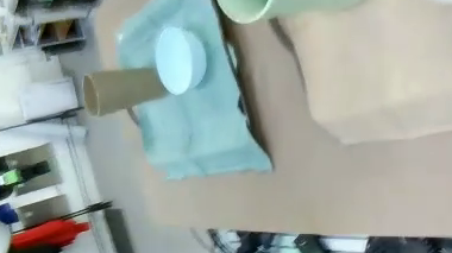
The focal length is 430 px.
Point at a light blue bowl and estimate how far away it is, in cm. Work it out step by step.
Location: (180, 51)
Edges: (180, 27), (180, 94)
Apparent size = 94 - 27 = 67 px
Real size ≈ 11.2 cm
Distance from the camera = focal length × real size / apparent size = 430 × 11.2 / 67 = 71.9 cm
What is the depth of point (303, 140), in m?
0.58
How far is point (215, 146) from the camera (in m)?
0.73
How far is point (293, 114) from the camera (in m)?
0.58
